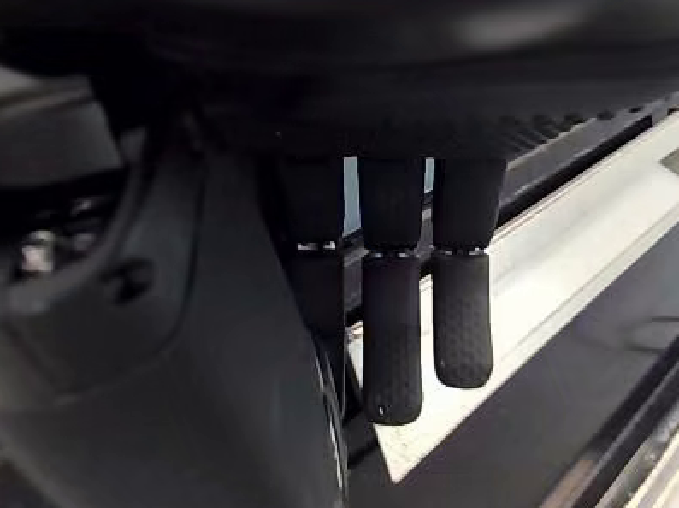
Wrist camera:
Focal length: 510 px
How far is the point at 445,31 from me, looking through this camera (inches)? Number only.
2.1
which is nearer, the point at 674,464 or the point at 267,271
point at 267,271
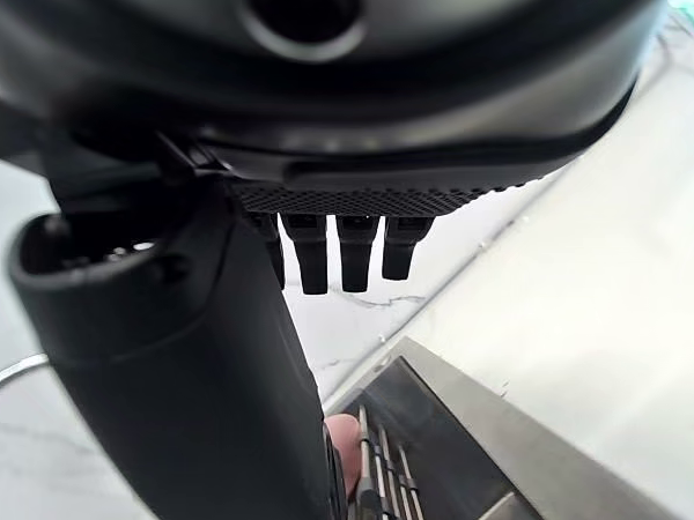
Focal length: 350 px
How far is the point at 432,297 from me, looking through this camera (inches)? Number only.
21.4
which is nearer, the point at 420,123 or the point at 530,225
point at 420,123
